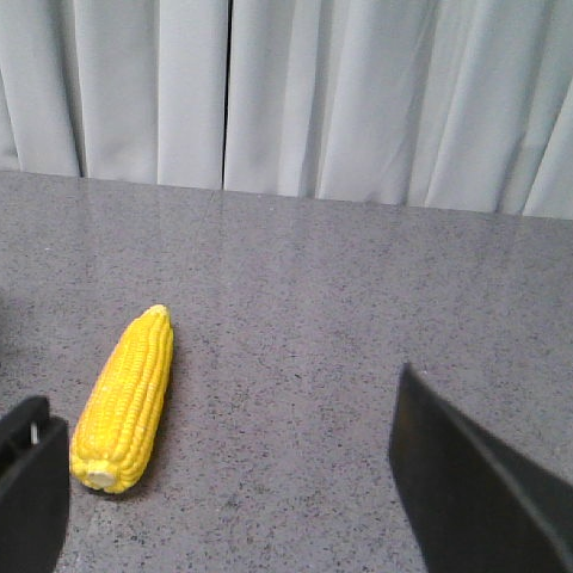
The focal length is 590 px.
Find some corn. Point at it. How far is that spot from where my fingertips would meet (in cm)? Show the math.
Where the fingertips would meet: pixel (229, 434), depth ≈ 11.7 cm
Corn: pixel (114, 438), depth ≈ 36.3 cm
Forward = object depth - fingertip depth = 36.3 - 11.7 = 24.6 cm
Right of the fingertips ≈ -6.5 cm
Down from the fingertips ≈ 7.0 cm
Total distance = √(forward² + right² + down²) = √(24.6² + (-6.5)² + 7.0²) = 26.4 cm
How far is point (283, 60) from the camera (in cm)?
70.8
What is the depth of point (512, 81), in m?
0.671
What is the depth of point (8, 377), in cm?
47.1
